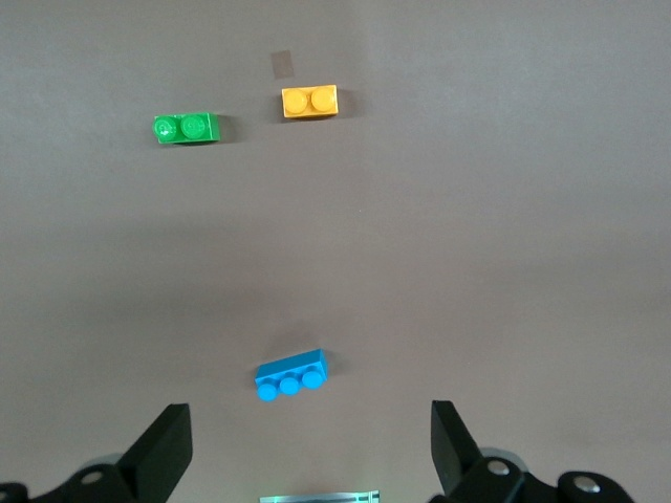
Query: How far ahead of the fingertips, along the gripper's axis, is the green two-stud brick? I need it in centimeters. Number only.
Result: 31.2
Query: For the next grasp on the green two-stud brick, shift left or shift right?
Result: left
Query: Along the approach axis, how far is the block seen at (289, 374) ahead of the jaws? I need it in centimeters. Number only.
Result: 37.6
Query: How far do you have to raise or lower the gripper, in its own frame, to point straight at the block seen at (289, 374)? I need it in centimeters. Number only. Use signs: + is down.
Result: 13.2
